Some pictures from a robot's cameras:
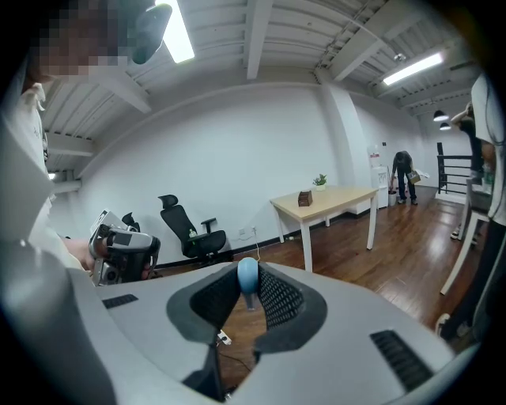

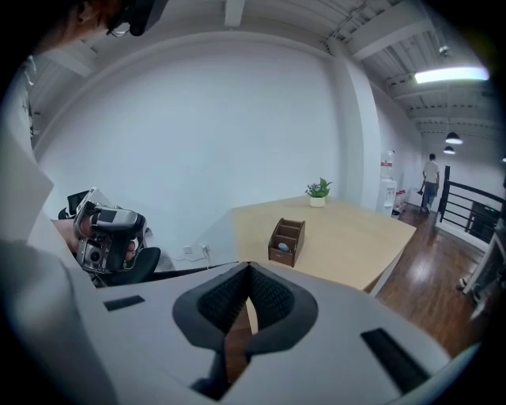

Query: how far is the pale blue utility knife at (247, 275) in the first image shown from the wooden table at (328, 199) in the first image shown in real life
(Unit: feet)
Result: Roughly 4.0 feet.
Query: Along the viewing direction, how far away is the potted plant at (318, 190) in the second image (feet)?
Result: About 2.7 feet.
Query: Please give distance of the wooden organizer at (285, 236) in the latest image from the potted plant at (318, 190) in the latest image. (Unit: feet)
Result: 1.9 feet or so.
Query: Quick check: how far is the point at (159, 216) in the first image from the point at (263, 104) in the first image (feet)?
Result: It comes to 8.0 feet.
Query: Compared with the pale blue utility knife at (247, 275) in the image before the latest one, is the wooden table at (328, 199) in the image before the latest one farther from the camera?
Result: Yes.
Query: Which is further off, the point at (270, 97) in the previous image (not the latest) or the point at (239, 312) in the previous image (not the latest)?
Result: The point at (270, 97) in the previous image (not the latest) lies farther out.
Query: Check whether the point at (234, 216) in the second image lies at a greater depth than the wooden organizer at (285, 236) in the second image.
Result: Yes.
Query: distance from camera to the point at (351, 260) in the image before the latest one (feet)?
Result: I'd estimate 3.4 feet.
